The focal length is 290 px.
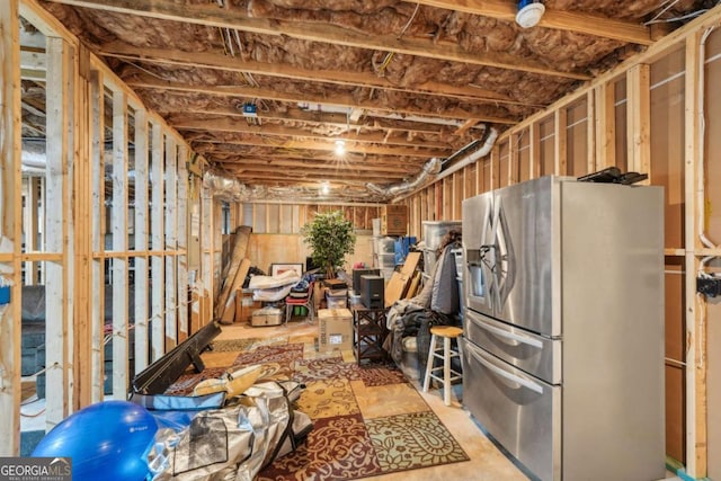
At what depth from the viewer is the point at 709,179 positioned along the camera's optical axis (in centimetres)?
174

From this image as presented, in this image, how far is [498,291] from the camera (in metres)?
1.98

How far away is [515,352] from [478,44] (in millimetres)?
2085

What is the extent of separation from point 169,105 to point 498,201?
10.1ft

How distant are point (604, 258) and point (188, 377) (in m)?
3.95

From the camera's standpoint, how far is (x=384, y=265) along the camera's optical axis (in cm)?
603

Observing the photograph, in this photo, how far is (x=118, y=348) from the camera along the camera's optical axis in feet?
7.98

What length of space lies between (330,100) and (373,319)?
2468 millimetres

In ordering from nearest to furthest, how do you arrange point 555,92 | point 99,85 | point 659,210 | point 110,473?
1. point 110,473
2. point 659,210
3. point 99,85
4. point 555,92

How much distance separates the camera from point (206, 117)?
327 cm

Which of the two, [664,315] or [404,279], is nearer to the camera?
[664,315]

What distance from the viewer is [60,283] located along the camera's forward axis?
1.81 meters

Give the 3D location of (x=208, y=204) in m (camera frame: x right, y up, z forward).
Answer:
(-2.54, 0.60, 4.86)

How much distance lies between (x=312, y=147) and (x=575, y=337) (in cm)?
334

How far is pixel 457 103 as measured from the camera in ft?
9.57

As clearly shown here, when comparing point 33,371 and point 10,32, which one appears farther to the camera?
point 33,371

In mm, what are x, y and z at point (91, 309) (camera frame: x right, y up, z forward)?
(-1893, -484, 2045)

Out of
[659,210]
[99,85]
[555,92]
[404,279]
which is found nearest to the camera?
[659,210]

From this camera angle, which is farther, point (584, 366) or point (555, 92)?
point (555, 92)

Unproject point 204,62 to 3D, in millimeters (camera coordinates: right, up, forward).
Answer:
(-1161, 1324, 2160)

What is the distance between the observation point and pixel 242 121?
10.9 feet

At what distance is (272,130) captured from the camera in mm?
3396

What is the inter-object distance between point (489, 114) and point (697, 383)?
8.45 ft
